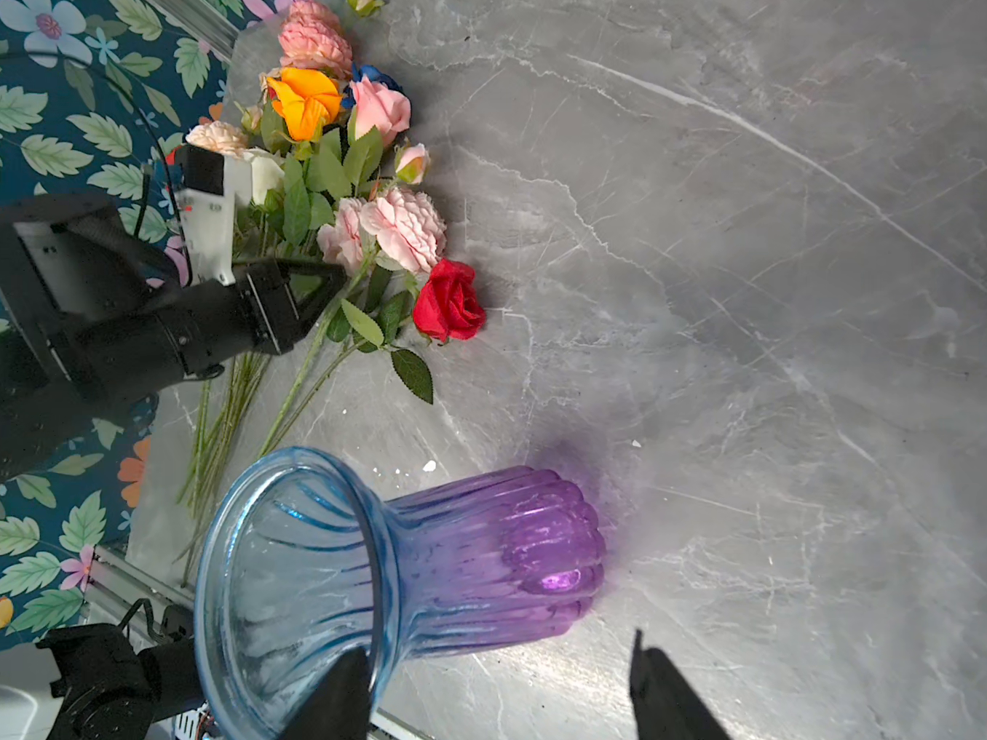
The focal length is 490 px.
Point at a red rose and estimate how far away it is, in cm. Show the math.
Pixel: (448, 316)
Edges: (438, 339), (469, 266)
Size in pixels = √((469 - 438)² + (339 - 266)²) = 79 px
Real size ≈ 6.3 cm
Depth = focal length × real size / size in pixels = 490 × 6.3 / 79 = 39.1 cm
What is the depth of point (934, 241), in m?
0.269
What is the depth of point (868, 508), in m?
0.265
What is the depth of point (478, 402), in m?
0.403
